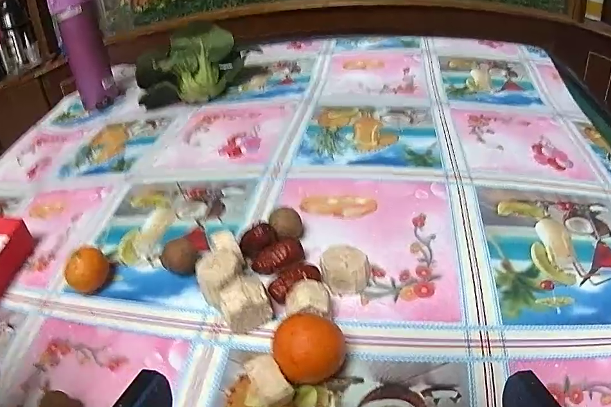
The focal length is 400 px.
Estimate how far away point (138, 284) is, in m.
0.23
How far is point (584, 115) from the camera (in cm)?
37.1
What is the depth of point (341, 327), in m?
0.20
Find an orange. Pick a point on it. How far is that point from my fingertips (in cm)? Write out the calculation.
Where the fingertips would meet: pixel (341, 367), depth ≈ 12.9 cm
Orange: pixel (308, 346), depth ≈ 16.0 cm
Ahead = object depth - fingertip depth = 16.0 - 12.9 = 3.1 cm
Right of the fingertips ≈ -1.3 cm
Down from the fingertips ≈ 0.0 cm
Total distance = √(ahead² + right² + down²) = √(3.1² + (-1.3)² + 0.0²) = 3.4 cm
